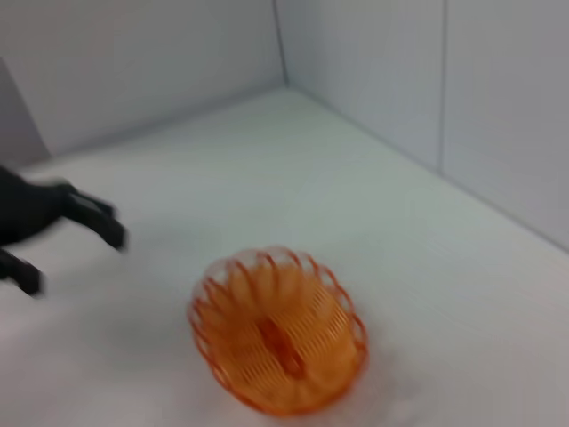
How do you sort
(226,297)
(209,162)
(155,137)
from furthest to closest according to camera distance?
(155,137), (209,162), (226,297)

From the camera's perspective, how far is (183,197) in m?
0.669

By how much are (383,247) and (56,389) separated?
0.321m

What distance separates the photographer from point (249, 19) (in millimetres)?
833

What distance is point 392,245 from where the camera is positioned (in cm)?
53.8

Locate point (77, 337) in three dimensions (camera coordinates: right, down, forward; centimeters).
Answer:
(-19.5, 11.3, 49.9)

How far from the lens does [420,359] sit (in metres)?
0.424

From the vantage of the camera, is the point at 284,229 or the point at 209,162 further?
the point at 209,162

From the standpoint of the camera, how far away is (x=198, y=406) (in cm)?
41.9

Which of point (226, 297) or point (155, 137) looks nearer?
point (226, 297)

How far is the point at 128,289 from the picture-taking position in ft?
1.782

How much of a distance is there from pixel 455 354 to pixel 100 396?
0.940 feet

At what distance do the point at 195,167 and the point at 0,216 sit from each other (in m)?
0.346

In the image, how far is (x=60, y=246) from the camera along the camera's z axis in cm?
62.2

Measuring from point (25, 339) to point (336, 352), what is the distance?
0.296 meters

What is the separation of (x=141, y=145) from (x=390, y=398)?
0.558 metres

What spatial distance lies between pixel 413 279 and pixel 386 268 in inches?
1.18

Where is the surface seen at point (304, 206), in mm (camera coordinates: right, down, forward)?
(16, -9, 614)

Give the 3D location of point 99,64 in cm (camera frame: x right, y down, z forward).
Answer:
(-27.3, -21.5, 77.6)

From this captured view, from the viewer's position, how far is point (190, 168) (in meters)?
0.728

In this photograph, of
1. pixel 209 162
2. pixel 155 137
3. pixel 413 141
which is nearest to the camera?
pixel 413 141

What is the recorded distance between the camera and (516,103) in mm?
475
